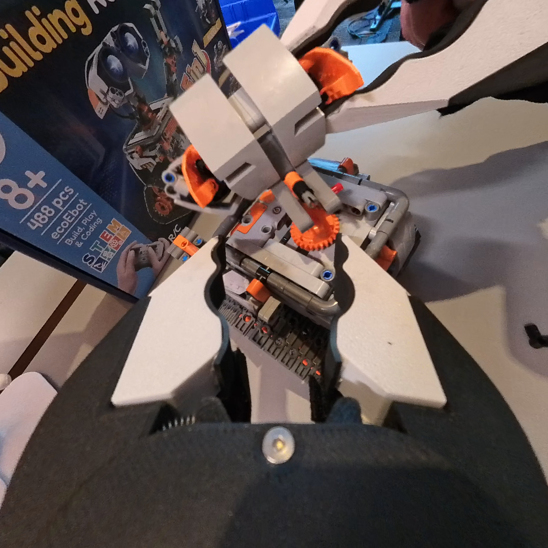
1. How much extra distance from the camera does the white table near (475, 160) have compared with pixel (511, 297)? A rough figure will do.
6 cm
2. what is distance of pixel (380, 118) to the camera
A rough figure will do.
11 cm
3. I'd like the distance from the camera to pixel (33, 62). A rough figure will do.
16 cm
